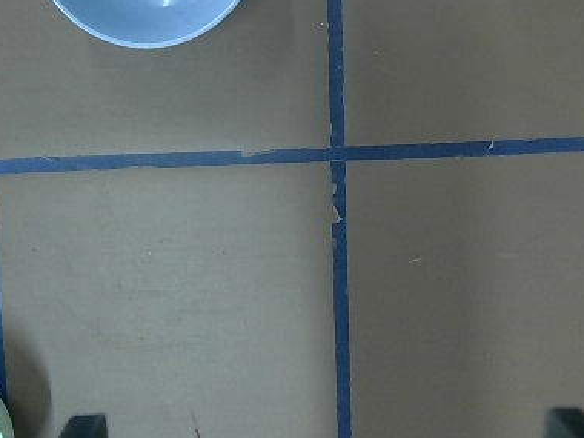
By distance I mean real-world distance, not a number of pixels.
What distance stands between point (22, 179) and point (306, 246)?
0.649ft

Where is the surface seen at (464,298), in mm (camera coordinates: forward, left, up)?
(492, -117, -54)

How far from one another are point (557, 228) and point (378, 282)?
124mm

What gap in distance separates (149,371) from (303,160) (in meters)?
0.18

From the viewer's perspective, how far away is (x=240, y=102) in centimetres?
46.8

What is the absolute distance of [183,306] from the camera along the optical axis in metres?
0.49

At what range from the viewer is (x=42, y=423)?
507mm

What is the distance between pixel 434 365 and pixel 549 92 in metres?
0.20

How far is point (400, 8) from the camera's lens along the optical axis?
45.8cm

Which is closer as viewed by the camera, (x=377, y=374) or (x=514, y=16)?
(x=514, y=16)

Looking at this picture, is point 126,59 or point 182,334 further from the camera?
point 182,334

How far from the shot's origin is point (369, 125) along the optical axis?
471 mm

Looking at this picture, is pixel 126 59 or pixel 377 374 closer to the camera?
pixel 126 59

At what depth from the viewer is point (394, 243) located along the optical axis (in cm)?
48.6

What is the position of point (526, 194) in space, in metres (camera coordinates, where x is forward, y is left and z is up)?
(0.480, -0.156, 0.017)

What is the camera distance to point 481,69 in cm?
46.6

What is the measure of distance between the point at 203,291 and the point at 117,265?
0.202ft

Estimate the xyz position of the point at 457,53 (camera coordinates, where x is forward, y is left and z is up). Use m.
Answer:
(0.464, -0.108, 0.108)

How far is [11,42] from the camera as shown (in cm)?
46.0

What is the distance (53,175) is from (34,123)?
1.46 inches

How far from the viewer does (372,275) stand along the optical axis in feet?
1.60
